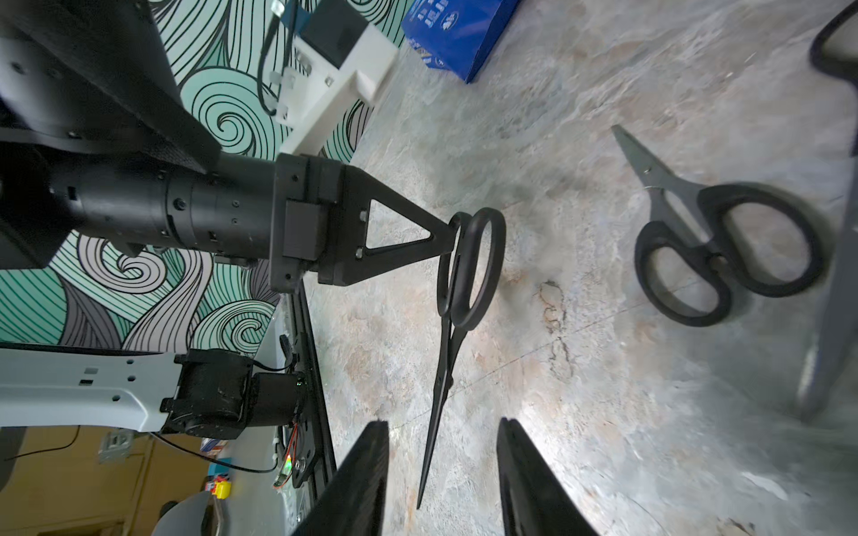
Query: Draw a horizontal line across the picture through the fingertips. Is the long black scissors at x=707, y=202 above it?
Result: yes
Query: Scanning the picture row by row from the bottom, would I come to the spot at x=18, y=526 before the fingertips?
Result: yes
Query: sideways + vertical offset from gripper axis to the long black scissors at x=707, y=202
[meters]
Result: right by 0.120 meters, then up by 0.051 meters
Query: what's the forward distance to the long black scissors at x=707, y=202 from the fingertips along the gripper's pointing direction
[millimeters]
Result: 70 millimeters
